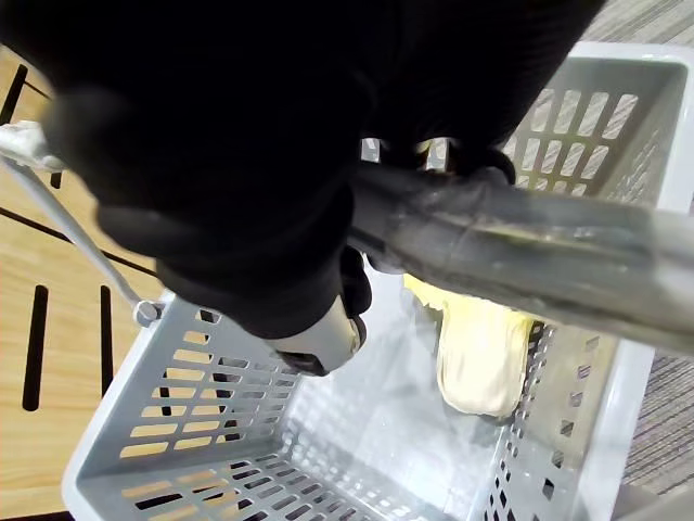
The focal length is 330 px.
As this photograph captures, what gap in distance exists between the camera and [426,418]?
1.031 feet

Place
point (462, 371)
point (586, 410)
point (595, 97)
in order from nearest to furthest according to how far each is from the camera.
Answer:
point (586, 410) → point (595, 97) → point (462, 371)

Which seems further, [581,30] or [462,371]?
[462,371]

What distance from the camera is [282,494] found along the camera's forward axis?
27.9 centimetres

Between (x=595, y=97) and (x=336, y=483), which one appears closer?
(x=595, y=97)

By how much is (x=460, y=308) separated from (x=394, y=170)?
8.78 inches

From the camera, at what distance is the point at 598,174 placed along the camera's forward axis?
0.722 ft

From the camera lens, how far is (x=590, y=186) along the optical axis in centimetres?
23.0

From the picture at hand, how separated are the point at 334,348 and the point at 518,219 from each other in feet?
0.20

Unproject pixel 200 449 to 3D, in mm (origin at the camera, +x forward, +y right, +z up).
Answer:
(279, -118, -150)

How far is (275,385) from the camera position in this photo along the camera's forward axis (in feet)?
1.12

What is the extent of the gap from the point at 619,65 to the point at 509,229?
0.18 m

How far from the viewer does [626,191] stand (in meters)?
0.19

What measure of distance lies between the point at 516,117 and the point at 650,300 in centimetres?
5.0

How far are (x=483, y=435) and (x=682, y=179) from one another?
240 millimetres

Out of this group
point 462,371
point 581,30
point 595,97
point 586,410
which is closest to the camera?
point 581,30

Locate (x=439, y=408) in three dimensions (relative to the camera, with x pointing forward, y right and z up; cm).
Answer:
(31.1, 9.6, -12.8)

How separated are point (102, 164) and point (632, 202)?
9.09 inches

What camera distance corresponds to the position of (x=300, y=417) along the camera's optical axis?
363 mm

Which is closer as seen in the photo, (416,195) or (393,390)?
(416,195)

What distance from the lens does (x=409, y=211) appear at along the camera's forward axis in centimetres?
7.0

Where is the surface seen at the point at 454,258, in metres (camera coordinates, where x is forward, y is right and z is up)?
(0.064, 0.023, 0.003)

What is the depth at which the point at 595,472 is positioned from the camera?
0.12 metres
